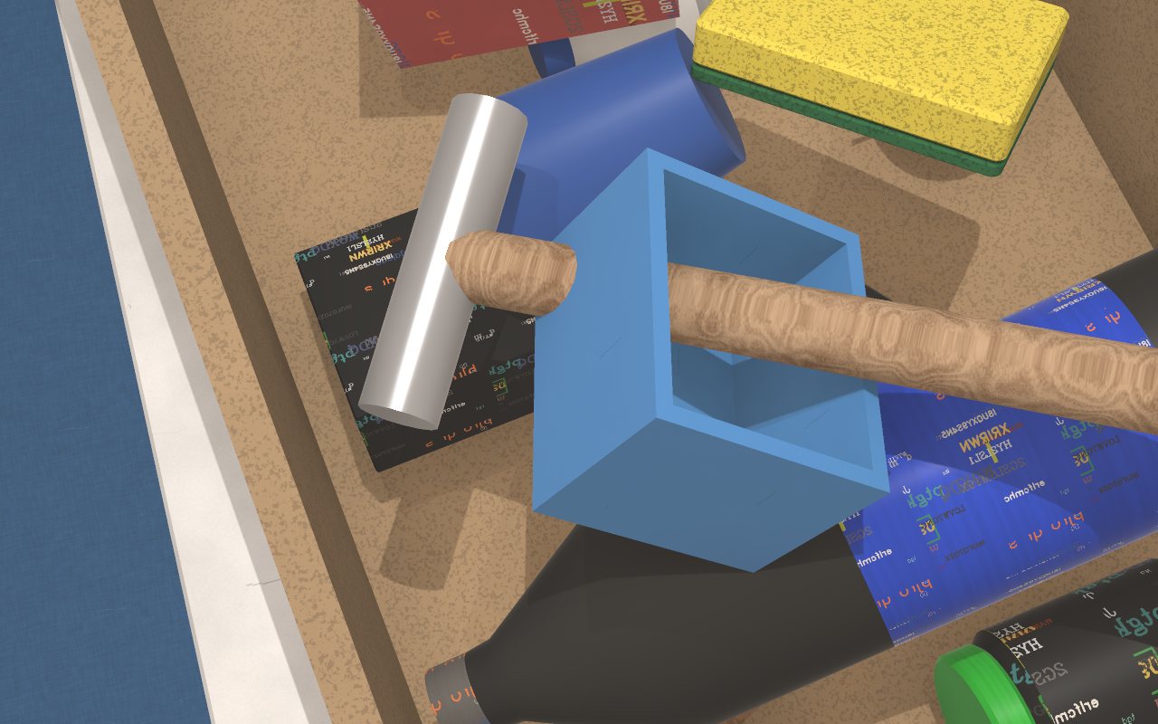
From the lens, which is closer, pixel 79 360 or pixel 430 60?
pixel 430 60

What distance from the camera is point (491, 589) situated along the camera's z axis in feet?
2.129

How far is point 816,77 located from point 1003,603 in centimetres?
24.8

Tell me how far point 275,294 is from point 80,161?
98.1 cm

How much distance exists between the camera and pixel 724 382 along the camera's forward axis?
542 millimetres

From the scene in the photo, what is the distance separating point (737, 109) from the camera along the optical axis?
2.354ft

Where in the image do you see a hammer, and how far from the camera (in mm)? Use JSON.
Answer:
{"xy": [710, 309], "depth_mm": 481}

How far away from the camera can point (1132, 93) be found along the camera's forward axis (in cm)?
66.9

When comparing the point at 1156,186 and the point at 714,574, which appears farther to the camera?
the point at 1156,186

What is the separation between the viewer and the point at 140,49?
1.637 feet

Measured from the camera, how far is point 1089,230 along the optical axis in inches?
27.64

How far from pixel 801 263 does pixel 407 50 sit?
9.01 inches

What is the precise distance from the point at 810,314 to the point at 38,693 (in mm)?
1145

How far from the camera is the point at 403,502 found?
2.163 ft

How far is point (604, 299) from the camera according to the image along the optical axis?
473 millimetres

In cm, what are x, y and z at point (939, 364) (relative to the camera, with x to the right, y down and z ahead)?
(10.6, 0.1, 45.9)

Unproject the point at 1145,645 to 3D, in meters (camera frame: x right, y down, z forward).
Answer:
(0.209, 0.104, 0.577)

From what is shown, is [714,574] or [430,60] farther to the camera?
[430,60]
